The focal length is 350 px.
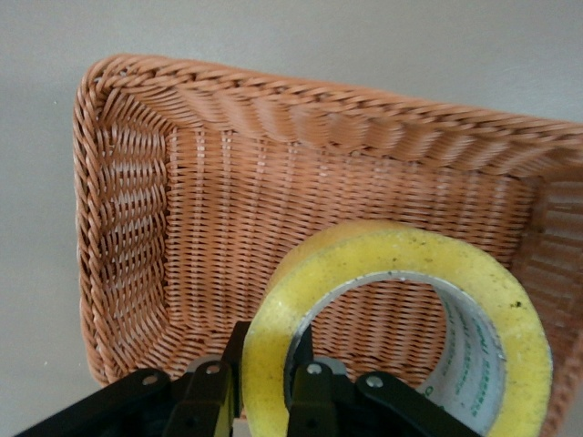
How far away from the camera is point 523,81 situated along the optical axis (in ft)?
0.788

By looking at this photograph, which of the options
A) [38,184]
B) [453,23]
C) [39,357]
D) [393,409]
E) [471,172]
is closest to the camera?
[393,409]

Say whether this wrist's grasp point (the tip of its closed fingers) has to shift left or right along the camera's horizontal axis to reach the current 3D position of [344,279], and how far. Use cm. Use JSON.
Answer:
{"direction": "right", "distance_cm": 2.8}

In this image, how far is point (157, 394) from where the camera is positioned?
0.107m

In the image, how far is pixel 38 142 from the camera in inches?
10.73

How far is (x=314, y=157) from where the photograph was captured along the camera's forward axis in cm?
26.0

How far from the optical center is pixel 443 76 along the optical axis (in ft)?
0.795

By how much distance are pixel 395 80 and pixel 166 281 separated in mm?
240

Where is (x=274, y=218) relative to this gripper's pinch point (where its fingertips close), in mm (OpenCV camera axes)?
(-5, -65, 112)

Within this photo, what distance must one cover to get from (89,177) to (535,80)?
0.301 metres

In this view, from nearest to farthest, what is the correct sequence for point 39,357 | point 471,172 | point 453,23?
point 453,23, point 471,172, point 39,357

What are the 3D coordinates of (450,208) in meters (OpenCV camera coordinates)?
(0.117, -0.010, 0.264)

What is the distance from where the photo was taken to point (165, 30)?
244mm

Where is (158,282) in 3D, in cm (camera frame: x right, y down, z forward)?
(-11.3, 5.0, 29.2)

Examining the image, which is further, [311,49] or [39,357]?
[39,357]

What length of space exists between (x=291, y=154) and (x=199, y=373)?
177 mm

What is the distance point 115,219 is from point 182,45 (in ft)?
0.428

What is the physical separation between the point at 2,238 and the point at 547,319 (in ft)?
1.426

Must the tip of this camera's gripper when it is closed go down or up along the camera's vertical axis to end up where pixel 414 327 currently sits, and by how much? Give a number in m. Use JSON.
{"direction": "down", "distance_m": 0.026}

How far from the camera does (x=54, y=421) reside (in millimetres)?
93

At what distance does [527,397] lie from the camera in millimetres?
125

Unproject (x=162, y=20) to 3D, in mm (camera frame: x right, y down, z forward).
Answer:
(-91, -140, 242)

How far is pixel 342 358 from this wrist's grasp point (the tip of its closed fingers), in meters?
0.162

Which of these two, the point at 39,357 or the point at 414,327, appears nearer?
the point at 414,327

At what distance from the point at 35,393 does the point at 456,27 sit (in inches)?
19.06

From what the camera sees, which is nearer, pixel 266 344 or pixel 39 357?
pixel 266 344

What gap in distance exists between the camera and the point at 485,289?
0.123 metres
